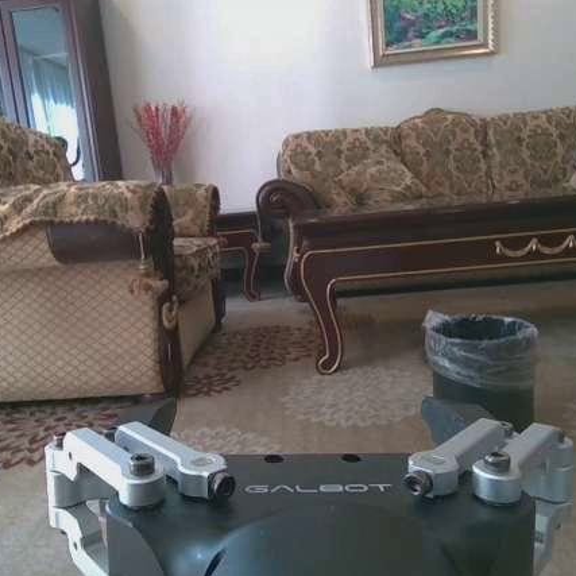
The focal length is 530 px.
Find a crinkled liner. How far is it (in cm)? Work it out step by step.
Pixel: (484, 352)
Edges: (425, 347), (535, 356)
Size in the image = √((535 − 425)² + (356 − 347)²) = 110 px
Real size ≈ 22.3 cm
Depth = focal length × real size ÷ size in the image = 530 × 22.3 ÷ 110 = 107.4 cm
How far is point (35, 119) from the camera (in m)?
3.363
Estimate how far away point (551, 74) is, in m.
3.434
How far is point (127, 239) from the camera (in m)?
1.381
